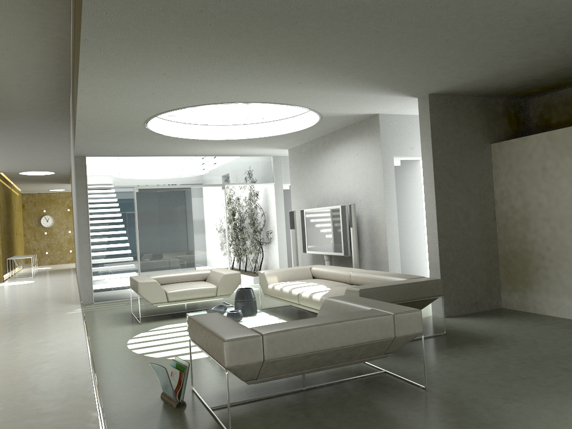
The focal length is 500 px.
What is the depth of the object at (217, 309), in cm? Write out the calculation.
Edges: (207, 310), (226, 311)
Physical size: about 22.4 cm
Apparent size = sqrt((226 - 207)^2 + (311 - 310)^2) = 19 px
Distance from the camera = focal length * physical size / apparent size = 500 * 22.4 / 19 = 589.5 cm
